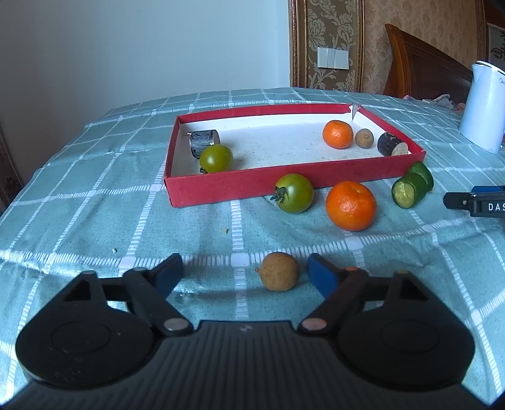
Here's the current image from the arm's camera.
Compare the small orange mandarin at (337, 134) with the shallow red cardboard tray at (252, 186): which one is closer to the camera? The shallow red cardboard tray
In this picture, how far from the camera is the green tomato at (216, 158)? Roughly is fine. 24 centimetres
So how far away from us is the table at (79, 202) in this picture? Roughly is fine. 23 centimetres
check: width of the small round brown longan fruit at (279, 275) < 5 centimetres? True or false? True
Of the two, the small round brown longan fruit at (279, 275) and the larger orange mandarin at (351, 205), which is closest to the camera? The small round brown longan fruit
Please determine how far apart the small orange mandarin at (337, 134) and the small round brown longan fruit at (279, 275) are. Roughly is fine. 23 centimetres
